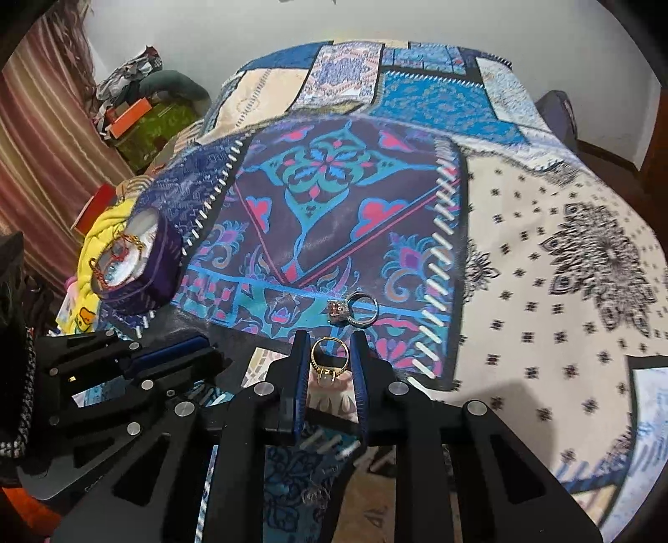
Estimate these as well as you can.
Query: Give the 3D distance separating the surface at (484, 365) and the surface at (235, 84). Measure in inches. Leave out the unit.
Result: 27.4
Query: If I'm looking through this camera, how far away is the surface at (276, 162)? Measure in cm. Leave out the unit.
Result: 20.2
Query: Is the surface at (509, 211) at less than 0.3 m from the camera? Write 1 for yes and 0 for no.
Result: 1
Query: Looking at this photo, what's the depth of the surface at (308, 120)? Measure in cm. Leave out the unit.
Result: 23.0
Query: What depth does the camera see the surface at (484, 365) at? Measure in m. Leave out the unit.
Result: 0.104
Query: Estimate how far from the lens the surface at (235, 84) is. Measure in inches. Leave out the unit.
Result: 18.5
